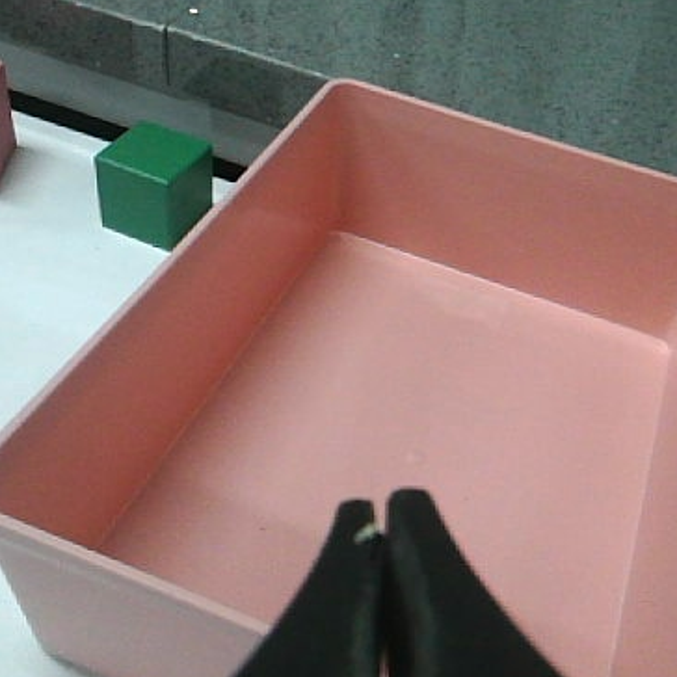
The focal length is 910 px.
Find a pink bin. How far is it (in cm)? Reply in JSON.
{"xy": [478, 313], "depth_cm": 52.4}
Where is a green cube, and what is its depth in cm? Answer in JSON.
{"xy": [155, 170], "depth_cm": 51.2}
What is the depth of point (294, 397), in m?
0.46
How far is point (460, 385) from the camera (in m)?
0.48
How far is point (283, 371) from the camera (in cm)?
47.0
